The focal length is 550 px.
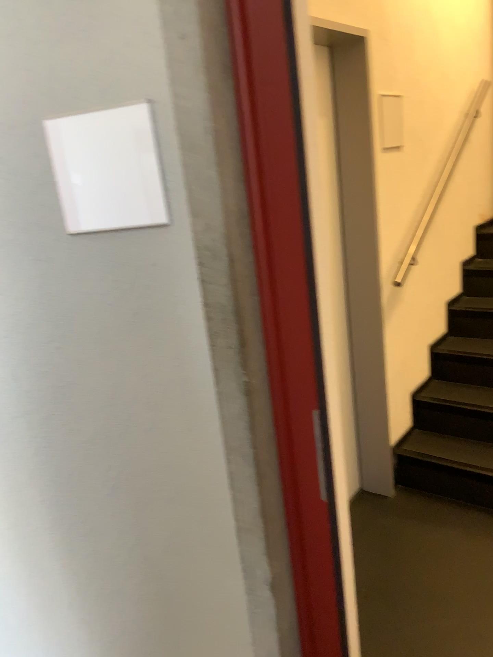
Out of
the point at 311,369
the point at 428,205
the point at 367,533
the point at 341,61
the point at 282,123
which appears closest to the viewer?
the point at 282,123

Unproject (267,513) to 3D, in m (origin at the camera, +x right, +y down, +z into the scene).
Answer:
(0.05, 0.40, 1.14)

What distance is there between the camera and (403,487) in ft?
8.67

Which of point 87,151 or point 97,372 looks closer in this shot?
point 87,151

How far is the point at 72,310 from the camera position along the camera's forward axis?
1111 mm

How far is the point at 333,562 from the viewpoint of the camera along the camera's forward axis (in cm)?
127

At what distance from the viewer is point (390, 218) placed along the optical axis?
2469mm

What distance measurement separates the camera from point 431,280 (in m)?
2.99

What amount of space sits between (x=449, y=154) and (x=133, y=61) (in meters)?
2.49

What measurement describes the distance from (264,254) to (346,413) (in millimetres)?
1651

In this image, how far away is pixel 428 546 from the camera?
224cm

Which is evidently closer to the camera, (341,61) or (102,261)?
(102,261)

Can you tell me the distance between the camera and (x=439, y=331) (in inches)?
122

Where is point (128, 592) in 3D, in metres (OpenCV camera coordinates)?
(-0.28, 0.65, 1.30)

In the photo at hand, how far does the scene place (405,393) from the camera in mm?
2791

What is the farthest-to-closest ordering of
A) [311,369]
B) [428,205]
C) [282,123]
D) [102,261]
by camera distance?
[428,205]
[311,369]
[102,261]
[282,123]

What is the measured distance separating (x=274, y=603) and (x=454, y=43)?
3.01m

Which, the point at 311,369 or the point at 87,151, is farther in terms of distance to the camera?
the point at 311,369

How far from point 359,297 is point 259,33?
1.59 m

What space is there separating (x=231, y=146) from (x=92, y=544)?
0.95m

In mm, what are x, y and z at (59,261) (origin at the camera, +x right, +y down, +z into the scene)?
(-371, -119, 1089)

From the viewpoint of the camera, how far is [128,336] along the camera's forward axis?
1.10m

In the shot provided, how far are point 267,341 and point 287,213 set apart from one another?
254 mm
